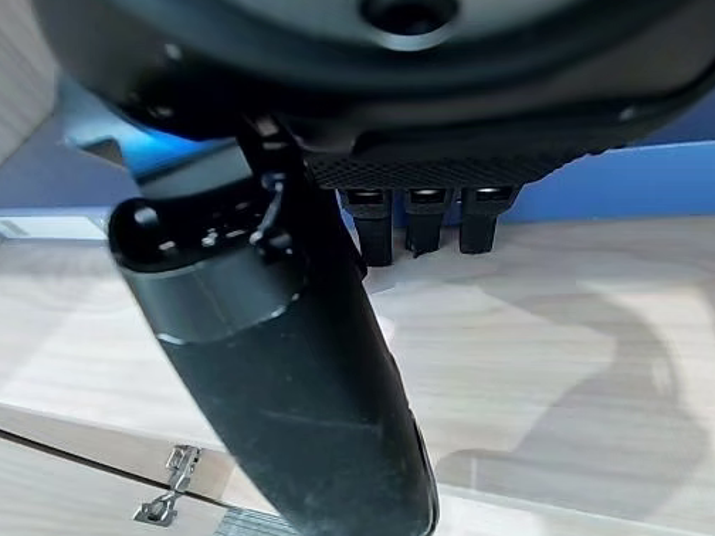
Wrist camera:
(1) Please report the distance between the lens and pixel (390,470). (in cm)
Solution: ~8.1 cm
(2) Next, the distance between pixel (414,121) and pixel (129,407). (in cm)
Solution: ~22.9 cm
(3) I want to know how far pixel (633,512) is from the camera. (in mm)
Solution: ~117 mm
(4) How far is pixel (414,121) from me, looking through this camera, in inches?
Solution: ~2.1 in
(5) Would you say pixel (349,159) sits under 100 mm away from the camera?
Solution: Yes
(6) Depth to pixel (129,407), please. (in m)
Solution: ~0.224 m
